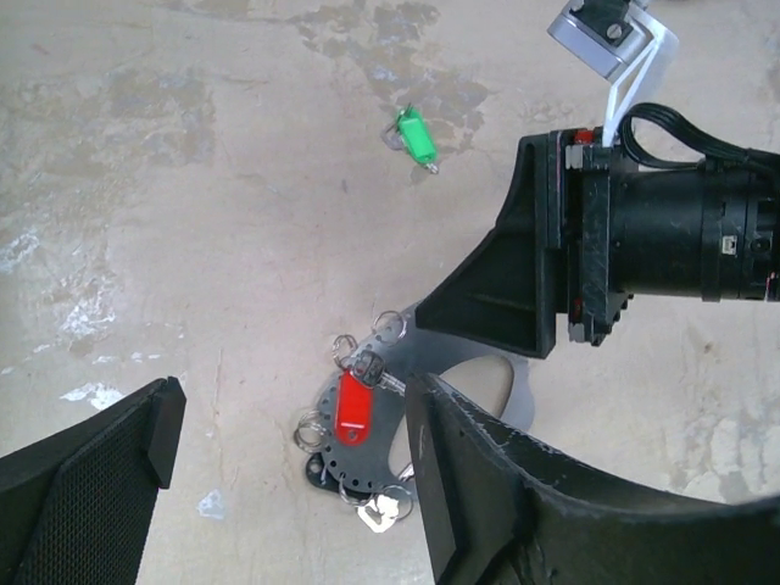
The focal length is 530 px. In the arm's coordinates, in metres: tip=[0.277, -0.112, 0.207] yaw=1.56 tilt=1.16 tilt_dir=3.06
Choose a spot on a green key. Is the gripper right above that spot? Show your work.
Green key: at (417, 134)
Where the gripper would land: (261, 430)
Gap right in the picture: about 0.111 m
Gap up in the picture: about 0.221 m
Picture right, in the arm's axes = (cos(yaw), sin(yaw)) = (cos(1.56), sin(1.56)) = (0.011, 1.000)
Picture up, in the arm's axes = (-sin(yaw), cos(yaw)) = (-1.000, 0.011)
Move = gap right * picture right + gap up * picture up = 0.111 * (0.011, 1.000) + 0.221 * (-1.000, 0.011) = (-0.220, 0.113) m
New position = tip + move = (0.277, -0.112) + (-0.220, 0.113) = (0.057, 0.001) m
Distance to move = sqrt((-0.220)^2 + 0.113^2) = 0.247 m
Lined up (within 0.02 m)? 0.247 >= 0.02, so no
